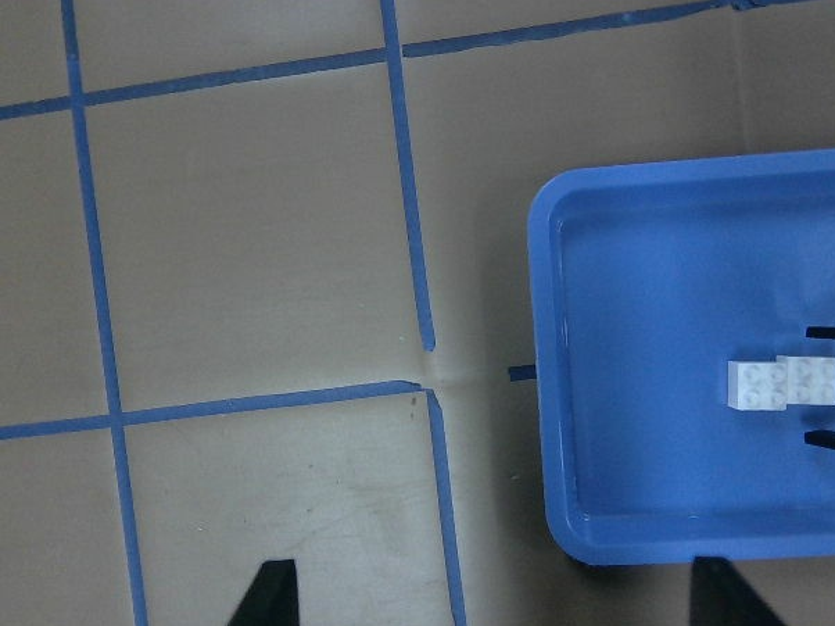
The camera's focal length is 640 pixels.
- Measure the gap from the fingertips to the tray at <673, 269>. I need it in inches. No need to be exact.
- Distance is 14 in.
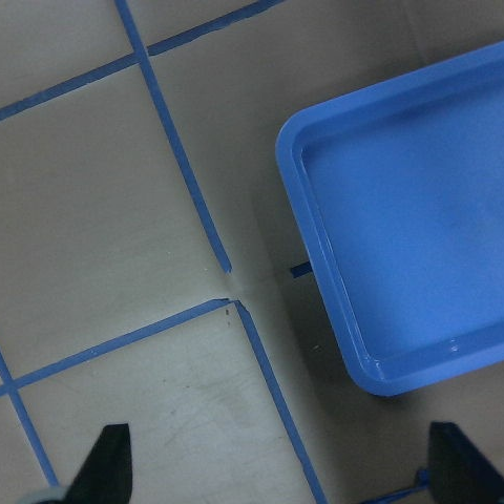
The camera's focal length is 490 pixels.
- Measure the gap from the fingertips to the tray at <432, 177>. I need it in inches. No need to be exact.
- Distance is 14 in.
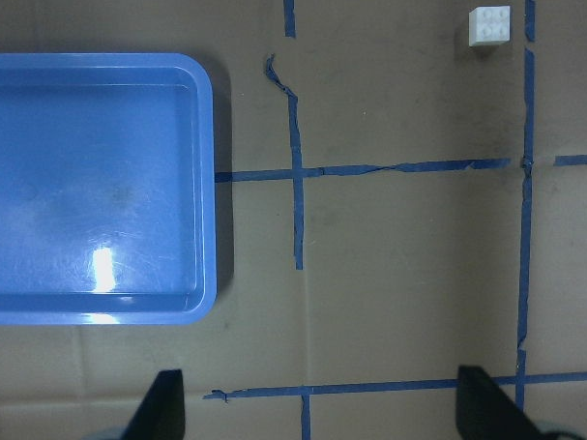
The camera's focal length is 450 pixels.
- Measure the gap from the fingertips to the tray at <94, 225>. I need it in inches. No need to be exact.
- Distance is 15 in.
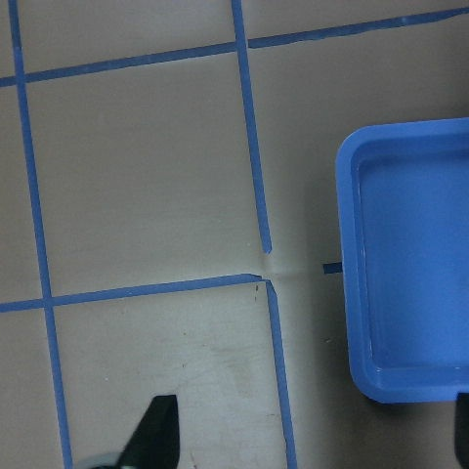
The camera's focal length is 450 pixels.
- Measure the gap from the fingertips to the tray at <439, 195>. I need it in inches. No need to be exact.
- Distance is 14 in.
